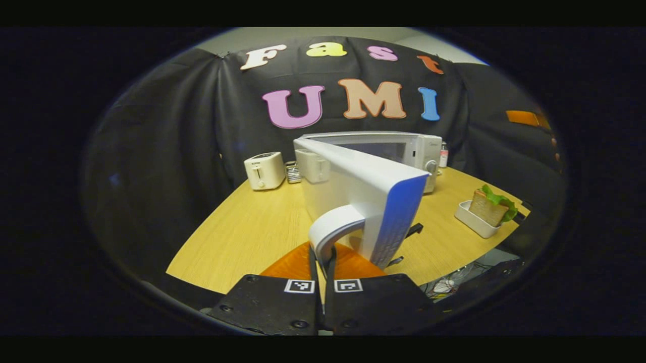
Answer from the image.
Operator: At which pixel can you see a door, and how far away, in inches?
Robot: <361, 199>, 4 inches
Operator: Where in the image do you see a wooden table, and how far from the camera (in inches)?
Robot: <252, 227>, 15 inches
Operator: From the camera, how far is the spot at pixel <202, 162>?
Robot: 25 inches.
